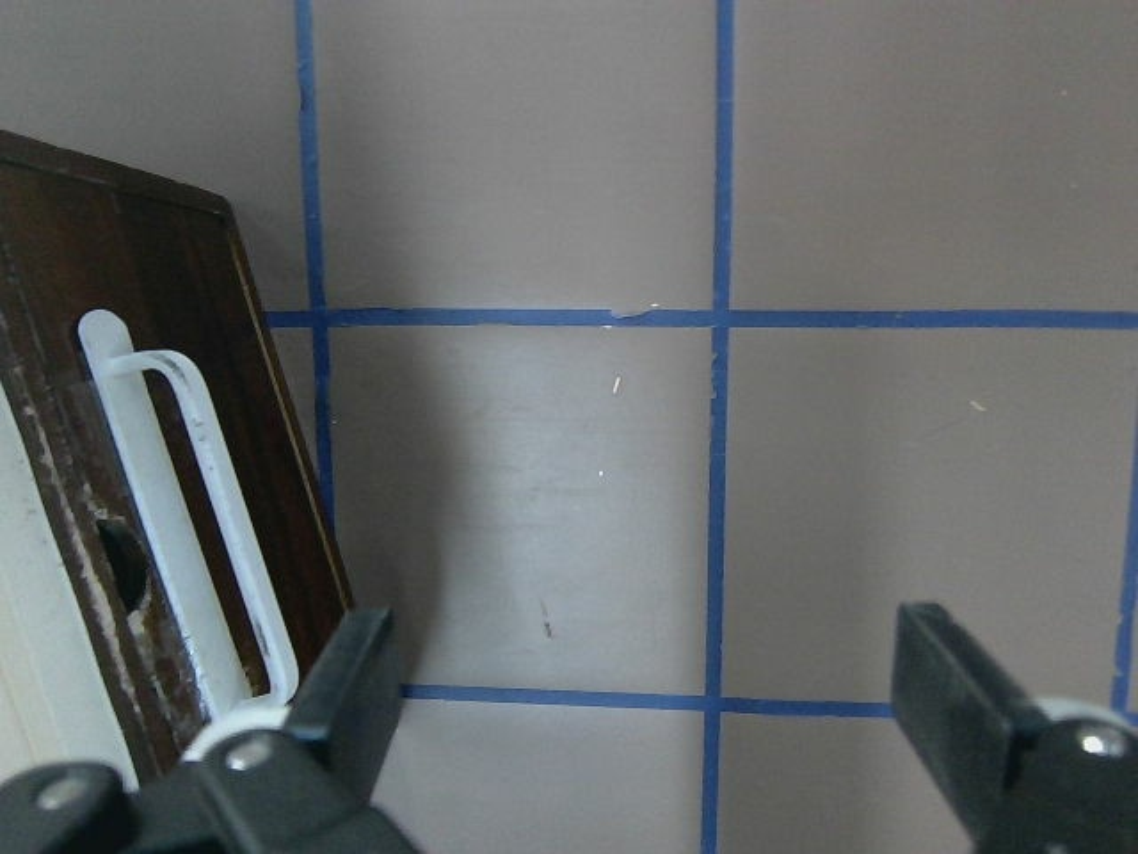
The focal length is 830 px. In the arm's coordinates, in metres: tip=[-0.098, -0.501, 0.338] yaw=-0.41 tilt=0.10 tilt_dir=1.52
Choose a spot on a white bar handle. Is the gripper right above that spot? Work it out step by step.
White bar handle: at (116, 363)
Going straight down, the gripper lands at: (637, 428)
Offset right in the picture ≈ -0.210 m
Offset up in the picture ≈ 0.047 m
Picture right, in the arm's axes = (cos(yaw), sin(yaw)) = (cos(-0.41), sin(-0.41)) = (0.917, -0.399)
Picture up, in the arm's axes = (-sin(yaw), cos(yaw)) = (0.399, 0.917)
Move = offset right * picture right + offset up * picture up = -0.210 * (0.917, -0.399) + 0.047 * (0.399, 0.917) = (-0.174, 0.127) m
New position = tip + move = (-0.098, -0.501) + (-0.174, 0.127) = (-0.272, -0.374) m
Length of the move = sqrt((-0.174)^2 + 0.127^2) = 0.215 m
Lined up (within 0.02 m)? 0.215 >= 0.02, so no
